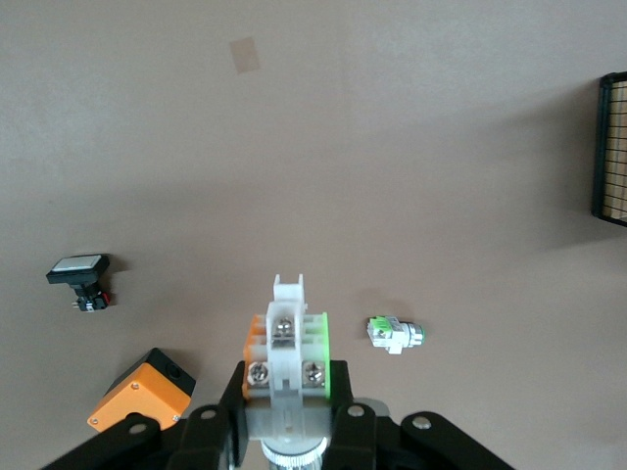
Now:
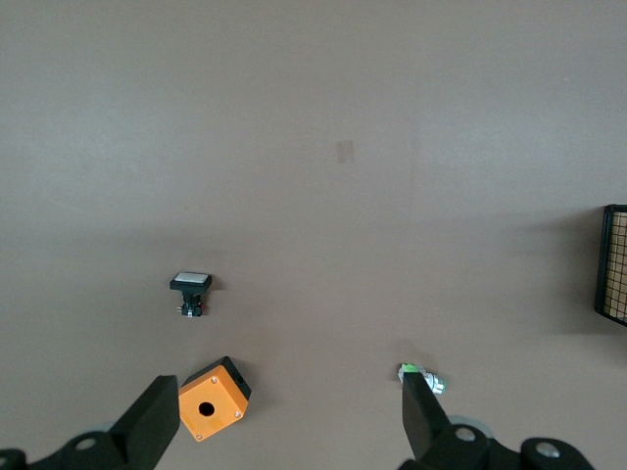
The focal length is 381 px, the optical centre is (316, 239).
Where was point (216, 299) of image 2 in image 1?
[121, 282]
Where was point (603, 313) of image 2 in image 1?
[603, 217]
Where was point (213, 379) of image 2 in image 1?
[133, 384]
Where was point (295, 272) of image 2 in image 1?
[215, 231]
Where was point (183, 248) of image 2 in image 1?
[59, 226]
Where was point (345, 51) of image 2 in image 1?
out of view
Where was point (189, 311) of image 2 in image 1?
[88, 305]
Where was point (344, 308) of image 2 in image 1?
[287, 266]
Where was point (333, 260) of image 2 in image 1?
[261, 208]
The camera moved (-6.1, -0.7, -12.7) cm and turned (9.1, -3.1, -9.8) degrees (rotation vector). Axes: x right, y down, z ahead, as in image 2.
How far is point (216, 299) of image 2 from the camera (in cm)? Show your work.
In image 1: (121, 282)
Lens distortion: small
Without the rotation = (121, 282) rotated by (-9.1, 3.1, 9.8) degrees = (132, 310)
Parallax in x = 132 - 216 = -84 px
Pixels from centre = 132 - 316 = -184 px
Depth = (focal length * move right - pixels from centre * move ahead) / parallax = (381 * (-6.1) - (-184) * (-12.7)) / (-84) = (-2324.1 - 2336.8) / (-84) = -4660.9 / (-84) = 55.5 cm
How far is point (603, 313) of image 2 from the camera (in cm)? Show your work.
In image 1: (603, 217)
Lens distortion: small
Without the rotation = (603, 217) rotated by (-9.1, 3.1, 9.8) degrees = (635, 332)
Parallax in x = 635 - 603 = 32 px
Pixels from centre = 635 - 316 = 319 px
Depth = (focal length * move right - pixels from centre * move ahead) / parallax = (381 * (-6.1) - 319 * (-12.7)) / 32 = (-2324.1 - (-4051.3)) / 32 = 1727.2 / 32 = 54.0 cm
